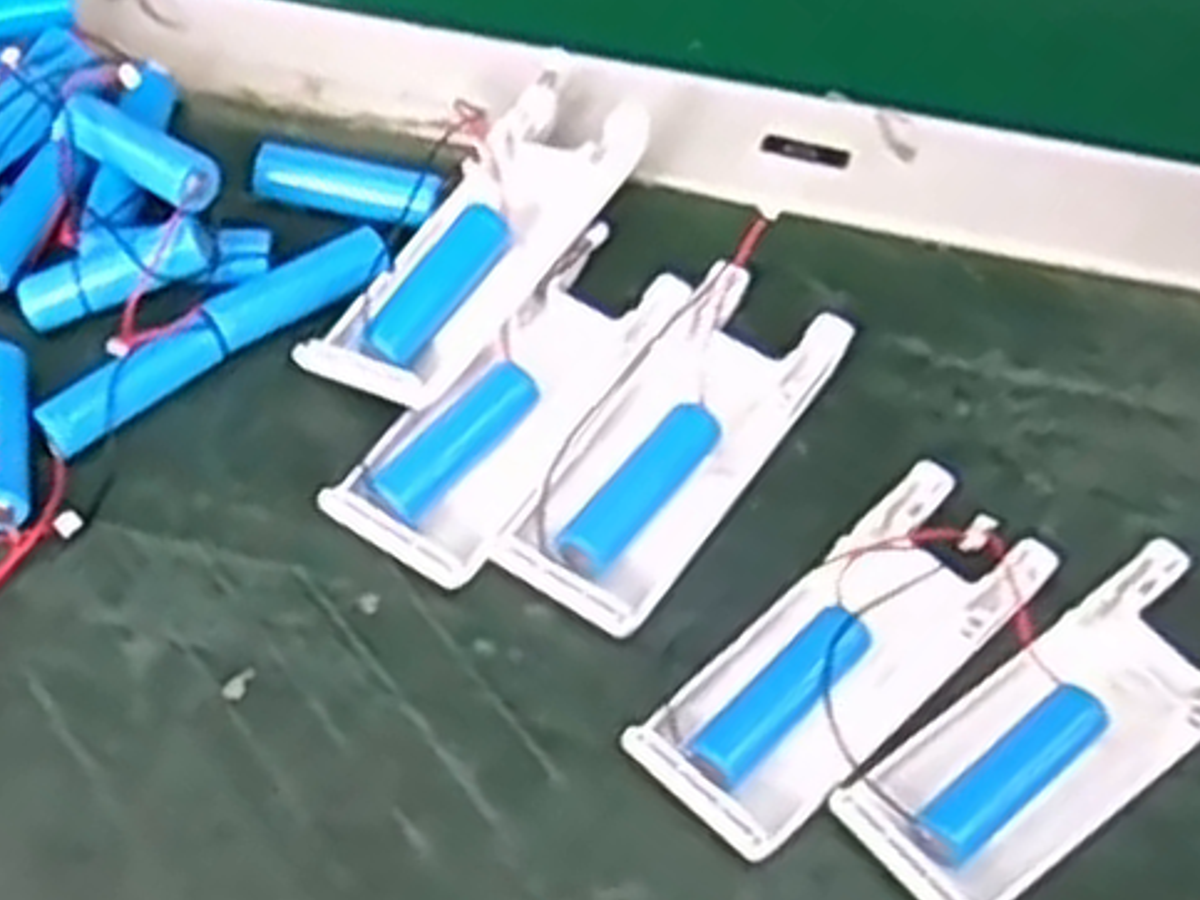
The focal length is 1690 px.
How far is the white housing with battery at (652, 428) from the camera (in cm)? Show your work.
Opposite edges: (833, 314), (595, 628)
Physical span ≈ 9.5 cm
Apparent span = √((833 − 595)² + (628 − 314)²) = 394 px
Depth = focal length × physical span / apparent span = 1690 × 9.5 / 394 = 40.7 cm
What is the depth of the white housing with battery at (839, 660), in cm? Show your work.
Opposite edges: (727, 845), (1038, 539)
Physical span ≈ 9.8 cm
Apparent span = √((1038 − 727)² + (845 − 539)²) = 436 px
Depth = focal length × physical span / apparent span = 1690 × 9.8 / 436 = 38.0 cm
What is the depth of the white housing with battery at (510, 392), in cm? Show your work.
Opposite edges: (605, 227), (365, 542)
Physical span ≈ 9.7 cm
Apparent span = √((605 − 365)² + (542 − 227)²) = 396 px
Depth = focal length × physical span / apparent span = 1690 × 9.7 / 396 = 41.4 cm
